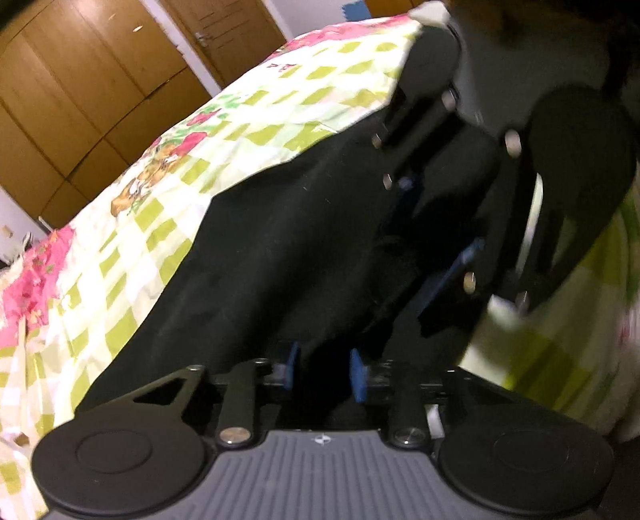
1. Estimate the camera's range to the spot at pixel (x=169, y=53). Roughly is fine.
154 centimetres.
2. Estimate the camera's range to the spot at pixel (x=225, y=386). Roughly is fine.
9 centimetres.
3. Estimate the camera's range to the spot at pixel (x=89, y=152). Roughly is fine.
151 centimetres.
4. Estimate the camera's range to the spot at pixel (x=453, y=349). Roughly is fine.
14 centimetres.
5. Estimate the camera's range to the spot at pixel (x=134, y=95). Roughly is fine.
154 centimetres.
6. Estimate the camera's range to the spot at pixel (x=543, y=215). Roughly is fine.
8 centimetres.
